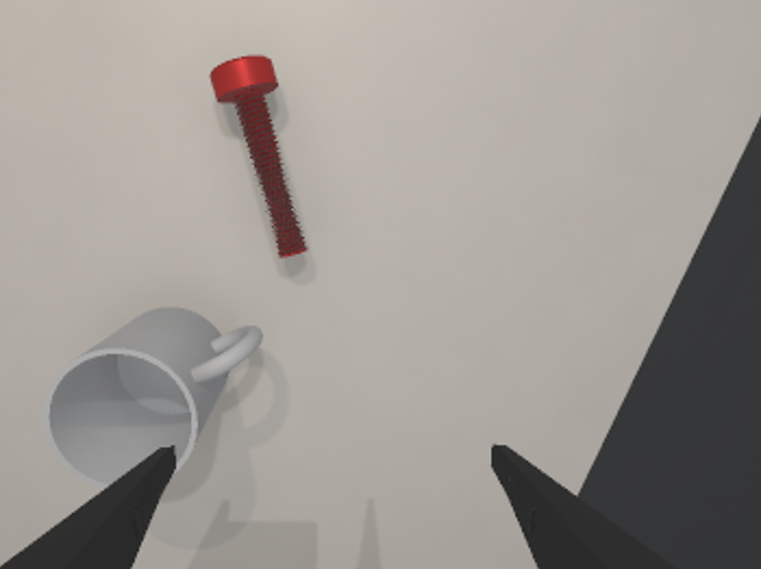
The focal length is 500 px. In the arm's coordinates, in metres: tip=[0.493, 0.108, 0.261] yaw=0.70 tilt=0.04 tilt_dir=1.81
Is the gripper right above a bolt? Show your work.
Bolt: pixel (262, 142)
Spot straight below the gripper: (328, 301)
Error right in the image ~ -0.038 m
Error up in the image ~ 0.104 m
Image right, in the arm's axes = (cos(yaw), sin(yaw)) = (cos(0.70), sin(0.70)) = (0.765, 0.644)
Image up, in the arm's axes = (-sin(yaw), cos(yaw)) = (-0.644, 0.765)
Move = error right * image right + error up * image up = -0.038 * (0.765, 0.644) + 0.104 * (-0.644, 0.765) = (-0.096, 0.055) m
Target = tip + move = (0.493, 0.108) + (-0.096, 0.055) = (0.397, 0.163) m
Length of the move = sqrt((-0.096)**2 + 0.055**2) = 0.111 m
Lined up (within 0.02 m)? 0.111 >= 0.02, so no
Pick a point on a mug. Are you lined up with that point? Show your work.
Mug: pixel (138, 396)
Spot straight below the gripper: (328, 301)
Error right in the image ~ -0.131 m
Error up in the image ~ -0.064 m
Image right, in the arm's axes = (cos(yaw), sin(yaw)) = (cos(0.70), sin(0.70)) = (0.765, 0.644)
Image up, in the arm's axes = (-sin(yaw), cos(yaw)) = (-0.644, 0.765)
Move = error right * image right + error up * image up = -0.131 * (0.765, 0.644) + (-0.064) * (-0.644, 0.765) = (-0.059, -0.133) m
Target = tip + move = (0.493, 0.108) + (-0.059, -0.133) = (0.434, -0.025) m
Length of the move = sqrt((-0.059)**2 + (-0.133)**2) = 0.145 m
Lined up (within 0.02 m)? 0.145 >= 0.02, so no
